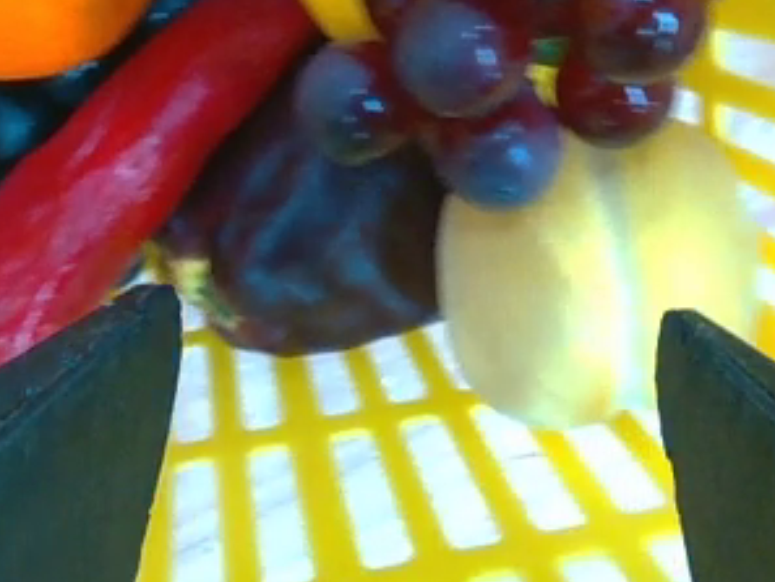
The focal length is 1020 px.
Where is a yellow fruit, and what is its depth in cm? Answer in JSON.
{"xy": [562, 285], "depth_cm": 16.3}
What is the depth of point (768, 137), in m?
0.190
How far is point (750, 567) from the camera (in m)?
0.104
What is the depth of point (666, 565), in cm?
16.8
